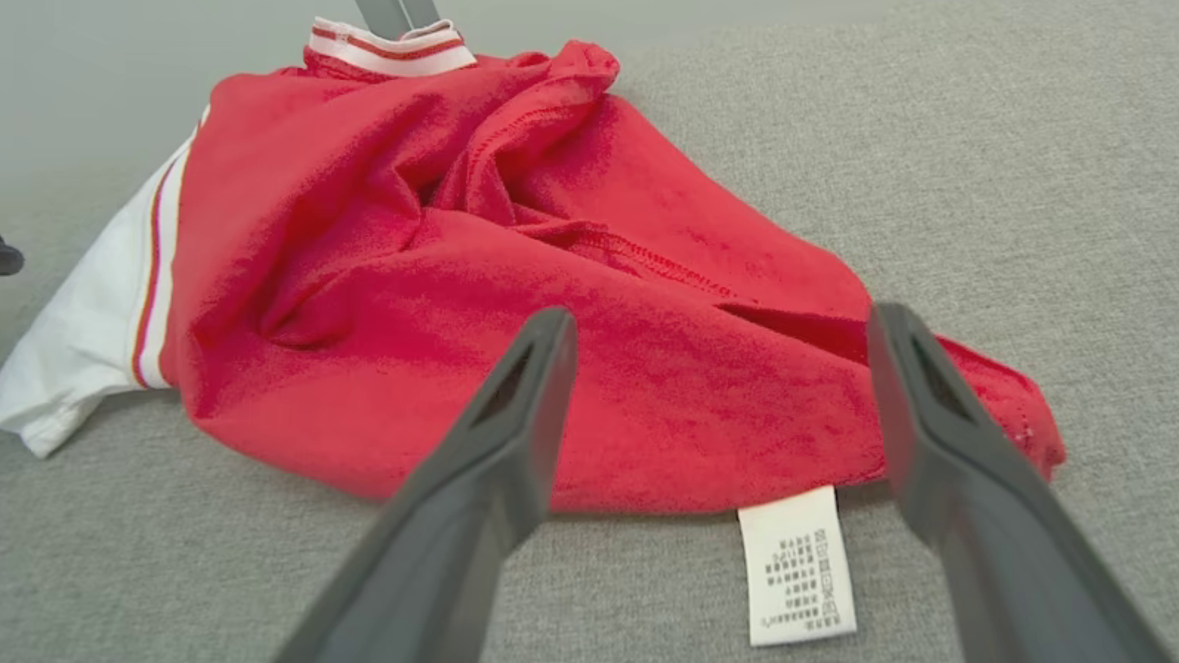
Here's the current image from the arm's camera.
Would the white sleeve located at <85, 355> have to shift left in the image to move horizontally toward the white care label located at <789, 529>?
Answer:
no
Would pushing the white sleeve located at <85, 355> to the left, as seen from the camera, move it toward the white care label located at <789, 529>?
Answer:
no
